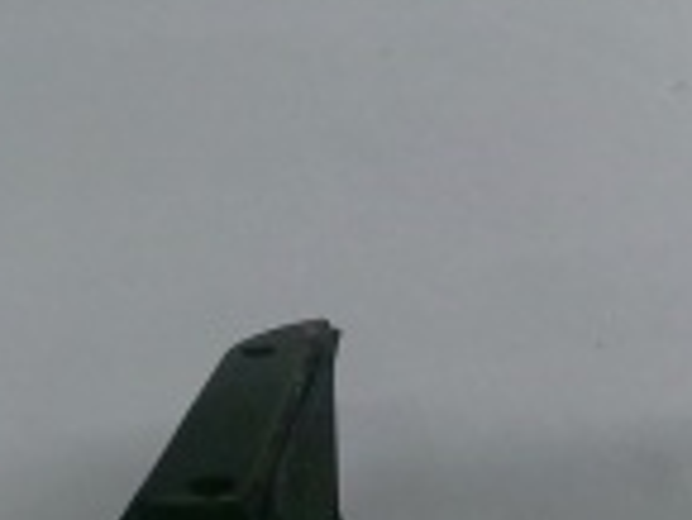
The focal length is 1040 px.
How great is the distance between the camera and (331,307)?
5.98 inches

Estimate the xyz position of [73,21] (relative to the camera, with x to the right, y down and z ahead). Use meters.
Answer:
(-0.047, -0.042, 0.194)

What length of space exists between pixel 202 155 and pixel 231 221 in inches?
0.60

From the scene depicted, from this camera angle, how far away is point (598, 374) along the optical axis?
0.471 feet

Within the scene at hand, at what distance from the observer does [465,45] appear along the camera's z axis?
0.622 feet

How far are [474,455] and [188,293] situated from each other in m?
0.048

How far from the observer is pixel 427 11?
0.644 feet

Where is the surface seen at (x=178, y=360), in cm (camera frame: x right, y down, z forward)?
(-2.3, 1.4, 14.6)

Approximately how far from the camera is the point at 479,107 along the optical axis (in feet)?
0.588

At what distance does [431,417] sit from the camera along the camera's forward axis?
13.9 cm

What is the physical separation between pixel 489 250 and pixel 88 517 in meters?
0.069

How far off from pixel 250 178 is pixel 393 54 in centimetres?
3.9

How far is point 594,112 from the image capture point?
0.587 ft

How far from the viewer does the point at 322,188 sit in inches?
6.58

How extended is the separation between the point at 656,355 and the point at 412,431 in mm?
38

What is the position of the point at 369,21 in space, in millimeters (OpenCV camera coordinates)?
(5, -43, 194)

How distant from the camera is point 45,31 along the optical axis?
192mm
